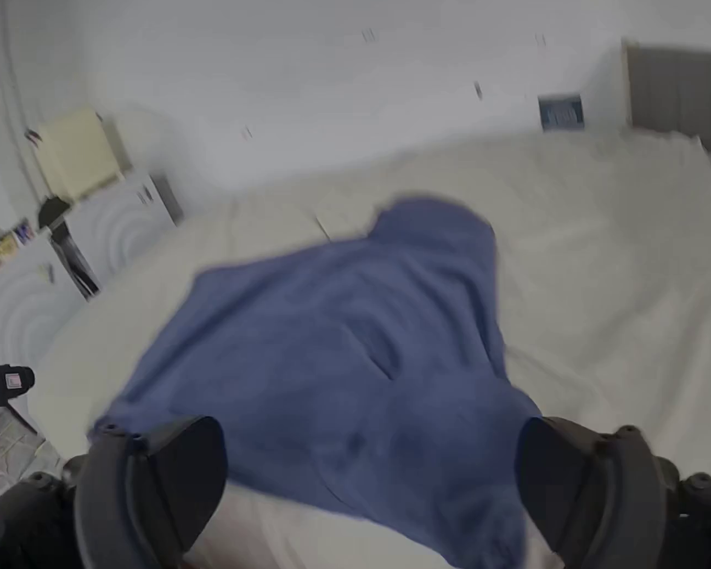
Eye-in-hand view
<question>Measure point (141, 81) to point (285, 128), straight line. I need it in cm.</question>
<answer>approximately 91.3 cm</answer>
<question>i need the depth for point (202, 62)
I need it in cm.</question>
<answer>approximately 104.6 cm</answer>
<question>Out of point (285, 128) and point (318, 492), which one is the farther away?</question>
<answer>point (285, 128)</answer>
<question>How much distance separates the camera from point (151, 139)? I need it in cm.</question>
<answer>approximately 134.9 cm</answer>
